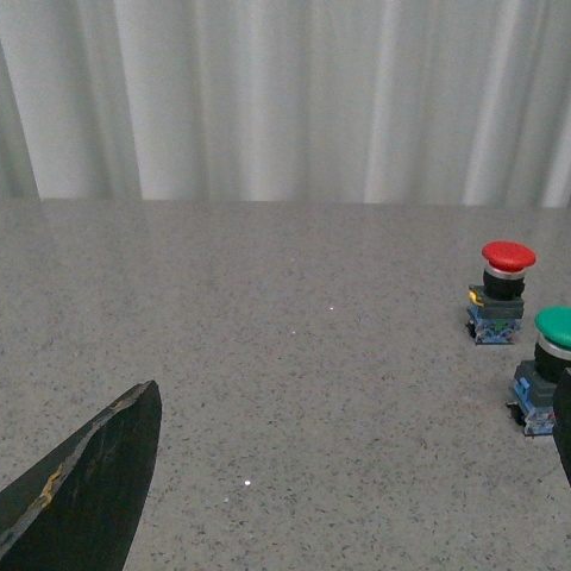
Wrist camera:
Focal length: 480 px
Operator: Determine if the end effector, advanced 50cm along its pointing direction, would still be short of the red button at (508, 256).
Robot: no
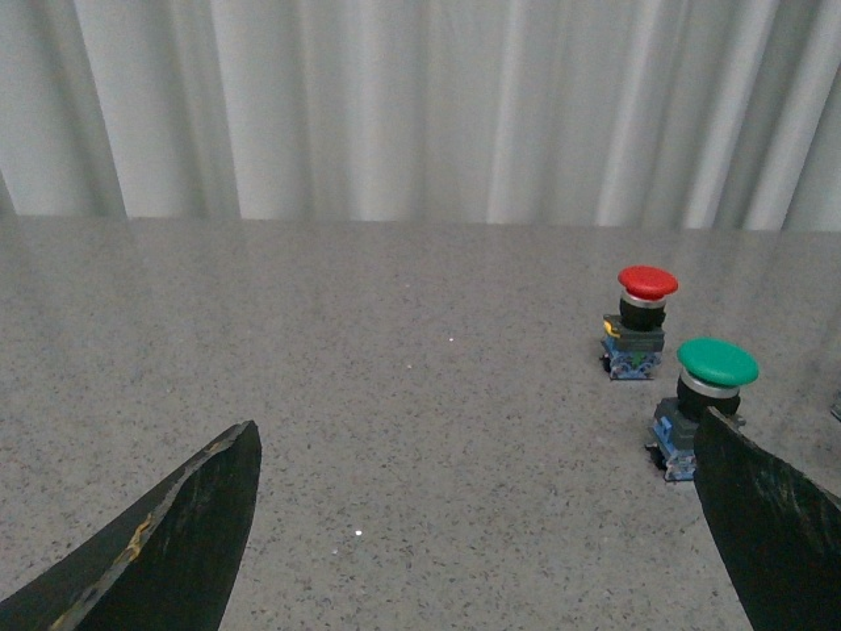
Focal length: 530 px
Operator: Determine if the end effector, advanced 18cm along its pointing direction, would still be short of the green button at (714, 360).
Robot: no
